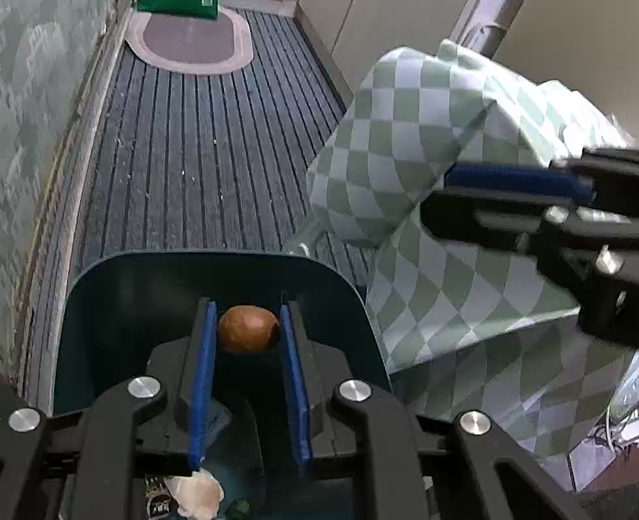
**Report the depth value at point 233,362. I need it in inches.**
17.0 in

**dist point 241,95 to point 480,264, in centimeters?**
81.7 cm

